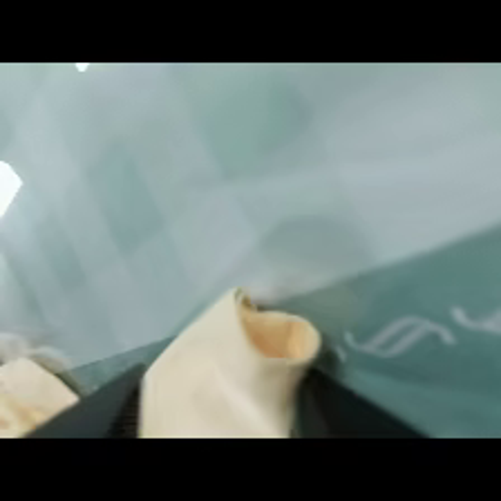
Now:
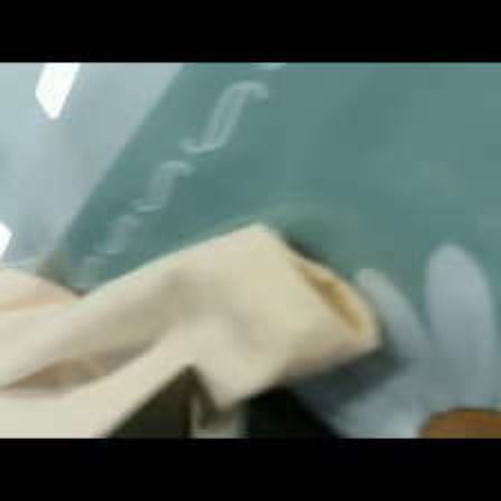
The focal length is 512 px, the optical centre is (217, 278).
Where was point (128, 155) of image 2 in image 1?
[336, 292]
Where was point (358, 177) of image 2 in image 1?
out of view
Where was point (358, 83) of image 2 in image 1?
out of view
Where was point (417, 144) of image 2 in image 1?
out of view
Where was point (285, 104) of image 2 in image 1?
out of view
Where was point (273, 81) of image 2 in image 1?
out of view
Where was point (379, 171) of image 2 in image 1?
out of view
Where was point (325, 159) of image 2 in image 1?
out of view
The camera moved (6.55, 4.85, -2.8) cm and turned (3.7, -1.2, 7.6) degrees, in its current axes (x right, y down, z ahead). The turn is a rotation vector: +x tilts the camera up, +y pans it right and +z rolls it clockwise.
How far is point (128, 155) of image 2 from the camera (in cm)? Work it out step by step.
In image 1: (336, 292)
Lens distortion: small
With the camera's turn undone = (336, 292) rotated by (-3.7, 1.2, -7.6) degrees = (351, 309)
Shift in x = 351 - 128 = 223 px
Pixels from centre = 351 - 217 = 134 px
Depth = (focal length * move right - pixels from centre * move ahead) / shift = (512 * 6.55 - 134 * (-2.8)) / 223 = (3353.6 - (-375.2)) / 223 = 3728.8 / 223 = 16.7 cm
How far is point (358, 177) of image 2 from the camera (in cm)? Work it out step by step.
In image 1: out of view, so can't triangulate
Depth ~ 11.9 cm
